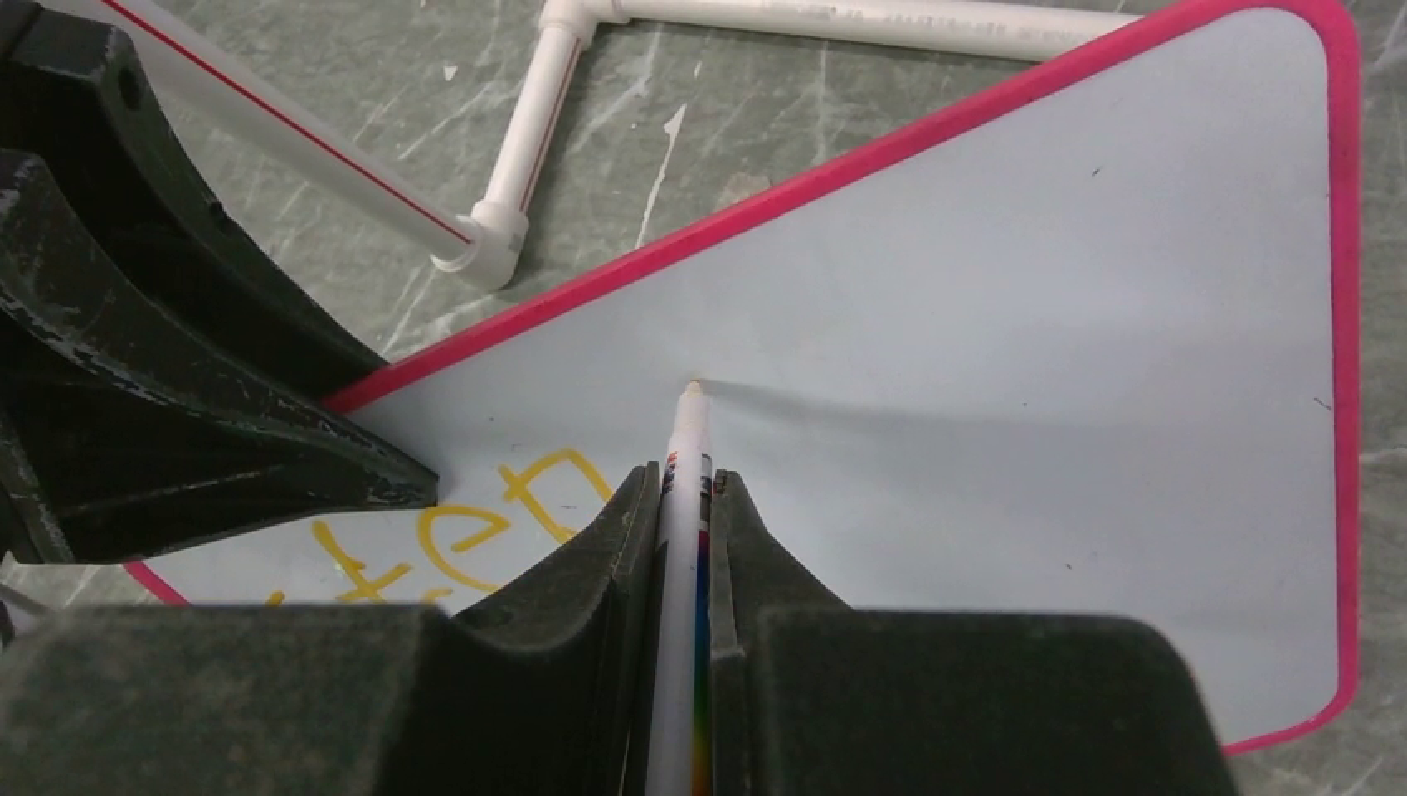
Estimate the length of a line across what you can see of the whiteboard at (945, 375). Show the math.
Physical span: about 25.7 cm
Opposite edges: (375, 375), (1356, 375)
Span in the image = 1356 - 375 = 981 px
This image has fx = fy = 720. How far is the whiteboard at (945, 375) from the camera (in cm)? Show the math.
Depth = focal length * physical span / span in the image = 720 * 25.7 / 981 = 18.9 cm
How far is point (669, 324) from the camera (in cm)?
18.0
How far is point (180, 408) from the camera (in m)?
0.14
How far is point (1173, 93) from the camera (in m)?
0.15
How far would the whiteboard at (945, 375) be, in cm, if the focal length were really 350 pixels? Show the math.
Depth = focal length * physical span / span in the image = 350 * 25.7 / 981 = 9.2 cm
